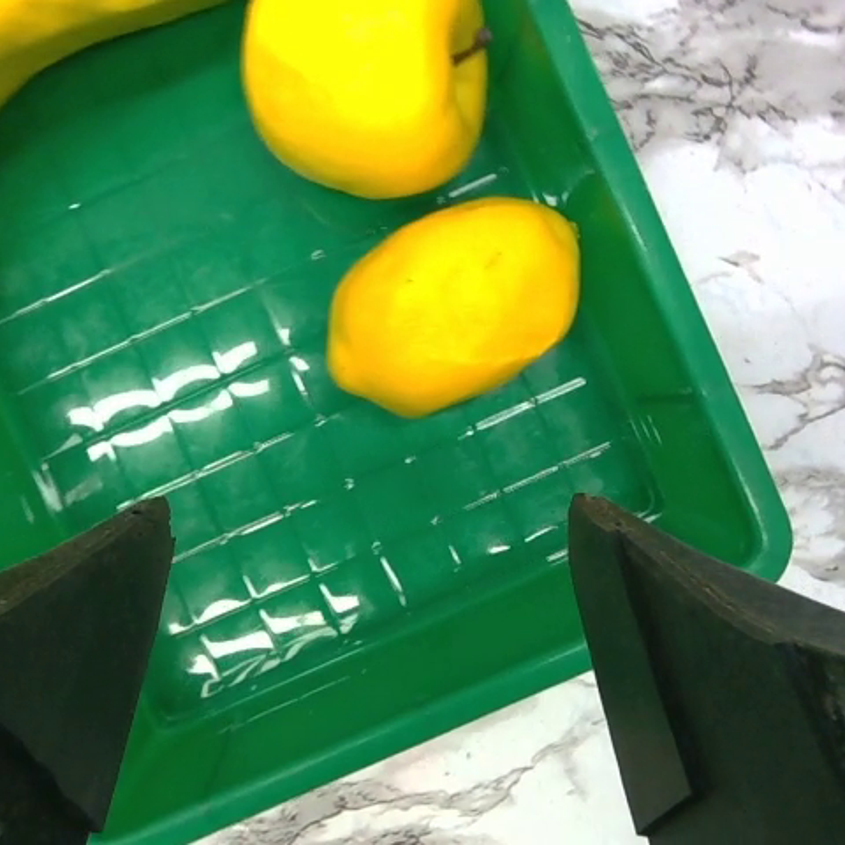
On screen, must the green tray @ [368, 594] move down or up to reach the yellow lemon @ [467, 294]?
up

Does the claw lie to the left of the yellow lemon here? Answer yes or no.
yes

